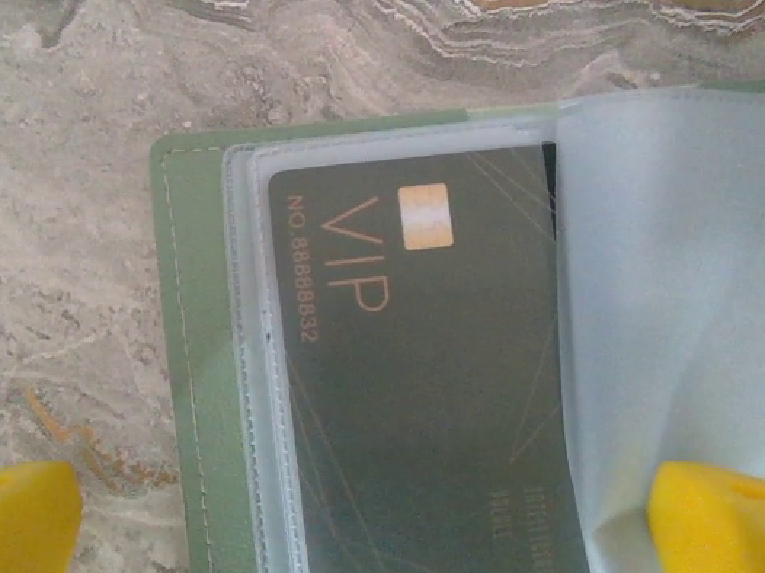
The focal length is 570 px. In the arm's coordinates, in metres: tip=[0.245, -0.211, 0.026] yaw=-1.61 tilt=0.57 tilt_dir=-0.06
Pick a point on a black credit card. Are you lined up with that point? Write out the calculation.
Black credit card: at (421, 410)
Spot straight below the gripper: (362, 491)
Offset right in the picture ≈ 0.009 m
Offset up in the picture ≈ 0.013 m
Picture right, in the arm's axes = (cos(yaw), sin(yaw)) = (cos(-1.61), sin(-1.61)) = (-0.039, -0.999)
Picture up, in the arm's axes = (-sin(yaw), cos(yaw)) = (0.999, -0.039)
Move = offset right * picture right + offset up * picture up = 0.009 * (-0.039, -0.999) + 0.013 * (0.999, -0.039) = (0.013, -0.009) m
Goal = tip + move = (0.245, -0.211) + (0.013, -0.009) = (0.258, -0.220) m
Length of the move = sqrt(0.013^2 + (-0.009)^2) = 0.016 m
Lined up (within 0.02 m)? 0.016 < 0.02, so yes
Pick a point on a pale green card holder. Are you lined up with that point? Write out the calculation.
Pale green card holder: at (188, 367)
Spot straight below the gripper: (362, 491)
Offset right in the picture ≈ -0.031 m
Offset up in the picture ≈ 0.021 m
Picture right, in the arm's axes = (cos(yaw), sin(yaw)) = (cos(-1.61), sin(-1.61)) = (-0.039, -0.999)
Picture up, in the arm's axes = (-sin(yaw), cos(yaw)) = (0.999, -0.039)
Move = offset right * picture right + offset up * picture up = -0.031 * (-0.039, -0.999) + 0.021 * (0.999, -0.039) = (0.022, 0.030) m
Goal = tip + move = (0.245, -0.211) + (0.022, 0.030) = (0.267, -0.181) m
Length of the move = sqrt(0.022^2 + 0.030^2) = 0.037 m
Lined up (within 0.02 m)? 0.037 >= 0.02, so no
